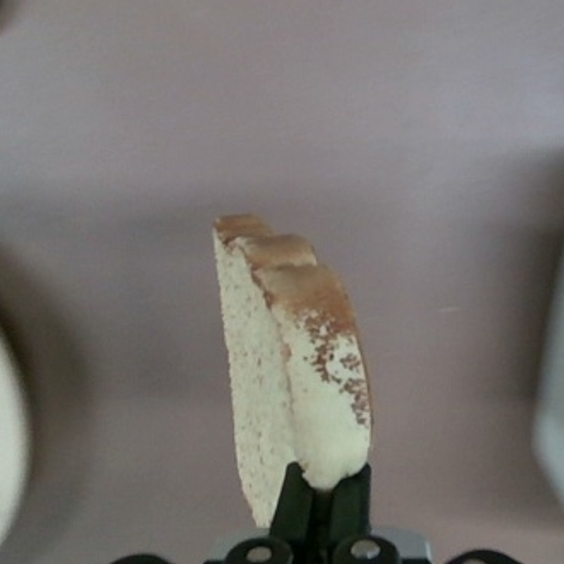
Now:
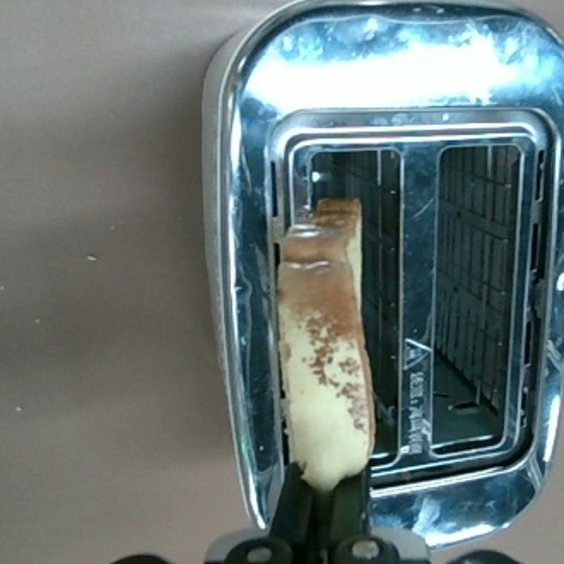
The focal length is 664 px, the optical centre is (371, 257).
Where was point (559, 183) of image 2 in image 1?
out of view
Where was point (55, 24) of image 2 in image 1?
[474, 107]
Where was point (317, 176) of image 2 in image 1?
out of view
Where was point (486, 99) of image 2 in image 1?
out of view
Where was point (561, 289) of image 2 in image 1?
out of view
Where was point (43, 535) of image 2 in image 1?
hidden
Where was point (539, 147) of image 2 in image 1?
out of view
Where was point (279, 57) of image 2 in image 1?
out of view
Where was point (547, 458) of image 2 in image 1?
out of view
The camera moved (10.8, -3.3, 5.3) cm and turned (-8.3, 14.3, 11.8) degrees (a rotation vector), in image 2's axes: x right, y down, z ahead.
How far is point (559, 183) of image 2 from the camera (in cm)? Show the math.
Same point in image 1: out of view, so can't triangulate
Depth by eye ≈ 27.8 cm
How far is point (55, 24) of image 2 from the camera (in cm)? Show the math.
Same point in image 1: (474, 107)
Lens distortion: small
Corrected for the turn = (474, 107) rotated by (8.3, -14.3, -11.8) degrees = (264, 1)
Disparity in x = 264 − 55 = 209 px
Pixels from centre = 264 − 371 = -107 px
Depth = (focal length × move right − pixels from centre × move ahead) / disparity = (664 × 10.8 − (-107) × 5.3) / 209 = (7171.2 − (-567.1)) / 209 = 7738.3 / 209 = 37.0 cm
